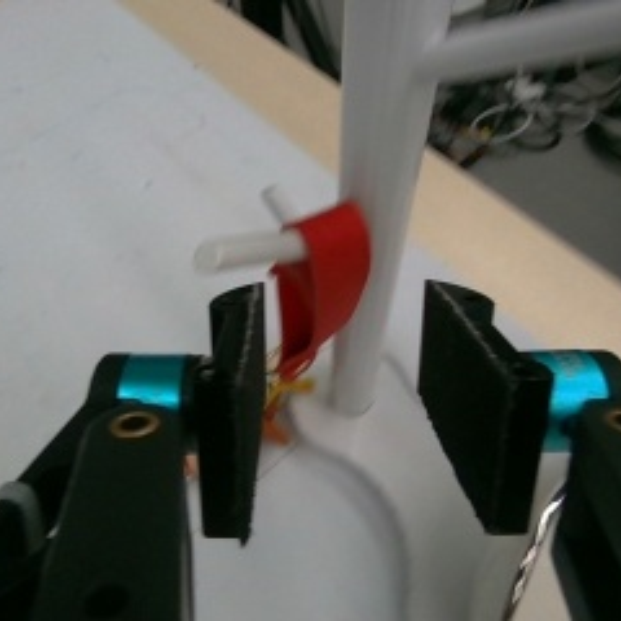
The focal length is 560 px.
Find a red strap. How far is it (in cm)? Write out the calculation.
Location: (319, 283)
Edges: (281, 292), (364, 288)
Apparent size = √((364 - 281)² + (292 - 288)²) = 83 px
Physical size ≈ 2.3 cm
Depth = focal length · physical size / apparent size = 560 · 2.3 / 83 = 15.5 cm
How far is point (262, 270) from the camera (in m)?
0.314
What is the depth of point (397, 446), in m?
0.249
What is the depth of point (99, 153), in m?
0.371
